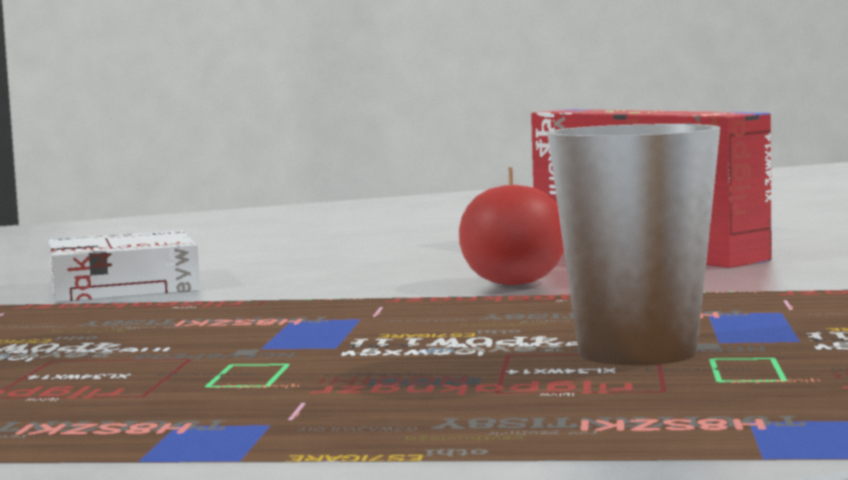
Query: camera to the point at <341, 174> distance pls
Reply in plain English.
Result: The camera depth at the point at <341, 174> is 3.1 meters.
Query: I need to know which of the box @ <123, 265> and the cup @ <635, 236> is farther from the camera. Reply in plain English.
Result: Of the pair the box @ <123, 265> and the cup @ <635, 236>, the one farther out is the box.
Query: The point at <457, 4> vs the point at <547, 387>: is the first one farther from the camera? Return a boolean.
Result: true
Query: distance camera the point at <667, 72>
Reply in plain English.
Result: The estimated depth of the point at <667, 72> from the camera is 3.3 meters.
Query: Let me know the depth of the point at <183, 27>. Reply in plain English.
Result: The camera sees the point at <183, 27> at a depth of 3.0 meters.
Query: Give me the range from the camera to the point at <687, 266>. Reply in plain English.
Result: Along the camera's viewing axis, the point at <687, 266> is 0.6 meters out.
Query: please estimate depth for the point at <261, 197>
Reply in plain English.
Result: The depth of the point at <261, 197> is 3.1 meters.
